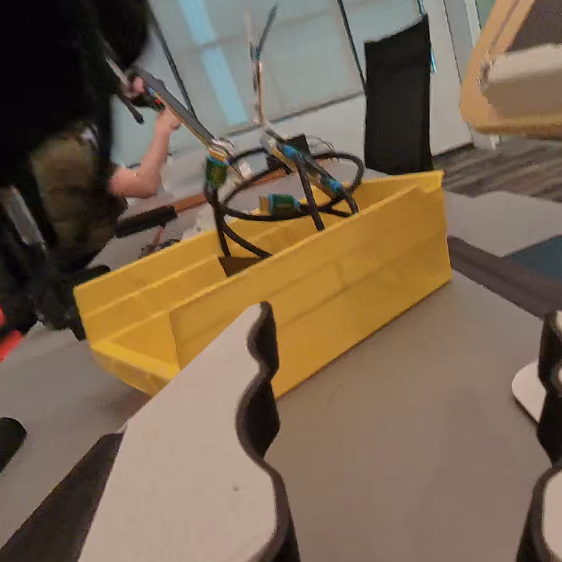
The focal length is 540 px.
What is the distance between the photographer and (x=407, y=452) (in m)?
0.299

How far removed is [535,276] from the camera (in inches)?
18.16

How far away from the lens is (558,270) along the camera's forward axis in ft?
1.503

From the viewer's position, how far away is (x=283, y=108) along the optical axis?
5306 millimetres

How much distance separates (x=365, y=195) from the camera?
592mm
